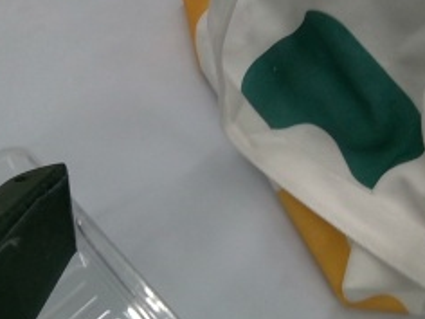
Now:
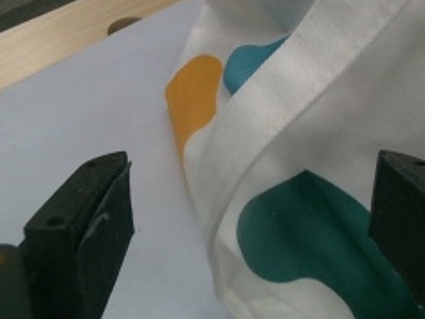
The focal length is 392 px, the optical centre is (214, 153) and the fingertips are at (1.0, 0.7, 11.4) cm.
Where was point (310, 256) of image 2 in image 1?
[305, 101]
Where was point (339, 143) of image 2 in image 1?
out of view
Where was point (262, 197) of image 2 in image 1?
[265, 55]
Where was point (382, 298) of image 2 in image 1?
[366, 126]
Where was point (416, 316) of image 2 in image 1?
[395, 141]
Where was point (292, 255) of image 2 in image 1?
[290, 104]
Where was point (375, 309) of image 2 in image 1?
[359, 138]
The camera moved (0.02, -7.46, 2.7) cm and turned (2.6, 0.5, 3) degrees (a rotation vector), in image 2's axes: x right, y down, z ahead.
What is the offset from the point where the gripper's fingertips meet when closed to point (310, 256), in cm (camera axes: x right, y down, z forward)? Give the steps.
Match in image 1: (305, 101)
Lens distortion: small
Without the rotation = (305, 101) rotated by (-2.6, -0.5, -3) degrees = (299, 115)
Shift in y = 115 - 256 = -141 px
Pixels from centre = 115 - 153 = -38 px
Depth = (focal length * move down - pixels from centre * move ahead) / shift = (392 * (-7.46) - (-38) * 2.7) / (-141) = (-2924.32 - (-102.6)) / (-141) = -2821.72 / (-141) = 20.0 cm
Right of the camera = (x - centre x) * depth / focal length = (310 - 214) * 20.0 / 392 = 4.9 cm
Down from the camera = (y - centre y) * depth / focal length = (256 - 153) * 20.0 / 392 = 5.3 cm
Offset = (right, down, depth) - fingertips = (4.9, 5.3, 20.0) - (1.0, 0.7, 11.4) = (3.9, 4.6, 8.6) cm
Is that point where the fingertips would close? no
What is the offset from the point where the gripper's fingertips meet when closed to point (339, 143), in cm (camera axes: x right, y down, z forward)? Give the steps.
Match in image 1: out of view, so can't triangulate
Depth: about 17.7 cm
Right of the camera = (x - centre x) * depth / focal length = (339 - 214) * 17.7 / 392 = 5.6 cm
Down from the camera = (y - centre y) * depth / focal length = (143 - 153) * 17.7 / 392 = -0.5 cm
Offset = (right, down, depth) - fingertips = (5.6, -0.5, 17.7) - (1.0, 0.7, 11.4) = (4.6, -1.2, 6.3) cm
Is that point where the fingertips would close? no
